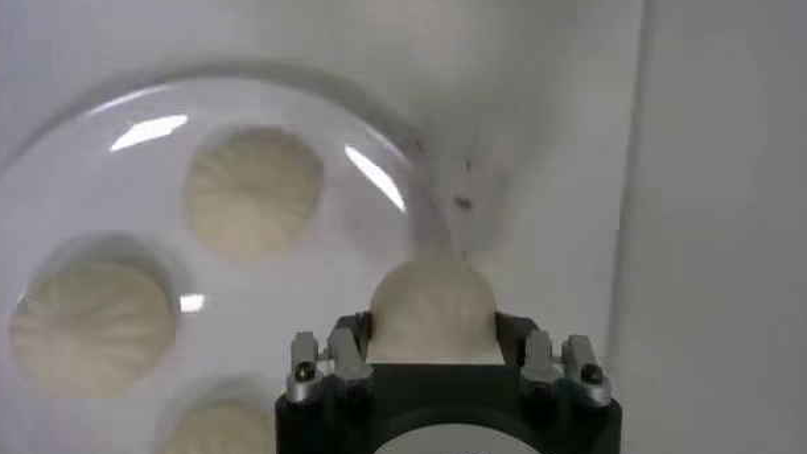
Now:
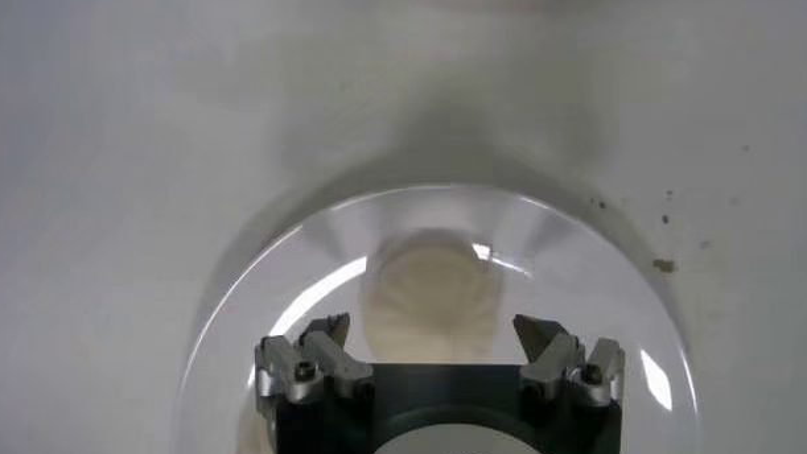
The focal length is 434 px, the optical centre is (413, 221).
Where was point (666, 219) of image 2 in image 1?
[469, 165]
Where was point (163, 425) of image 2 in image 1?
out of view
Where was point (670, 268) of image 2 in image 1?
[467, 206]
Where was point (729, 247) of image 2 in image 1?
[515, 198]
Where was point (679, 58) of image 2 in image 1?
[494, 42]
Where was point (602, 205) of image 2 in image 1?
[420, 144]
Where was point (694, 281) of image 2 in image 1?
[485, 220]
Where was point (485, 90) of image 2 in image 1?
[334, 27]
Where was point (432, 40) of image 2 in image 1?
out of view
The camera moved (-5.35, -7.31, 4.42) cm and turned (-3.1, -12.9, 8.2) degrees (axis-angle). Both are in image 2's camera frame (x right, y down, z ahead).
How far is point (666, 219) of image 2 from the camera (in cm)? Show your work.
Match in image 1: (469, 165)
Lens distortion: small
Corrected for the turn = (469, 165) rotated by (3.1, 12.9, -8.2) degrees = (563, 122)
Parallax in x = 563 - 666 = -103 px
Pixels from centre = 563 - 413 = 150 px
Depth = (focal length * move right - pixels from centre * move ahead) / parallax = (434 * (-5.35) - 150 * 4.42) / (-103) = (-2321.9 - 663) / (-103) = -2984.9 / (-103) = 29.0 cm
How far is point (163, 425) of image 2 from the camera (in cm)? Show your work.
Match in image 1: out of view, so can't triangulate
Estimated depth ≈ 27.5 cm
